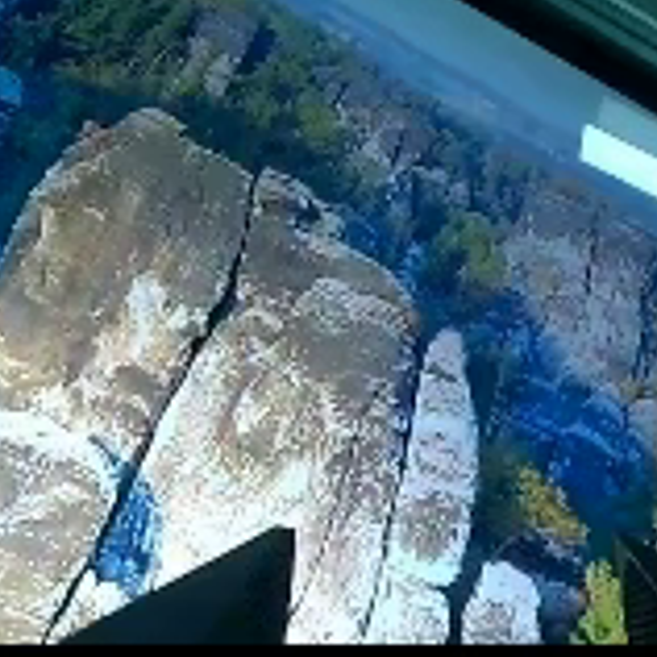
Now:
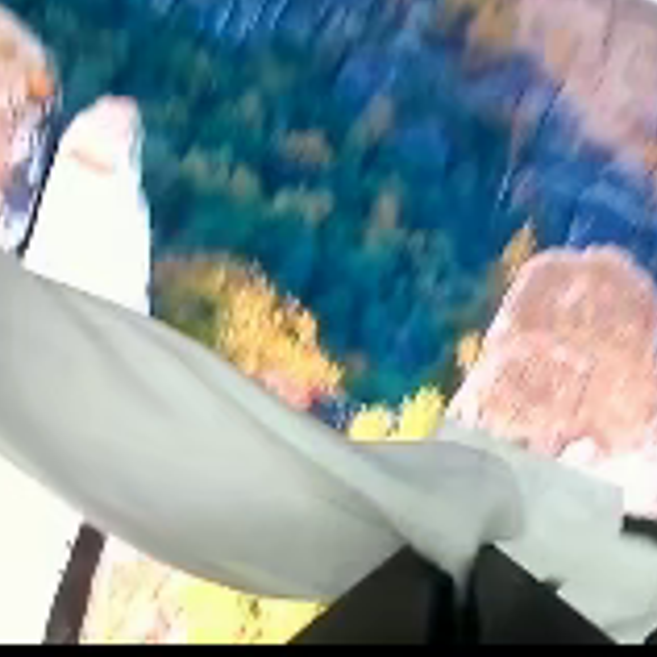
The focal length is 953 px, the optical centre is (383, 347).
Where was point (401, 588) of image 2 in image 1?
on the gripper
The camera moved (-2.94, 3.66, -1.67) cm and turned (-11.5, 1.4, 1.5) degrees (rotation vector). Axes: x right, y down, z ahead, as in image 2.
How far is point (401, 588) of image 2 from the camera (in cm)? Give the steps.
In image 1: it moves with the camera, so can't triangulate
Depth by eye ≈ 13.4 cm
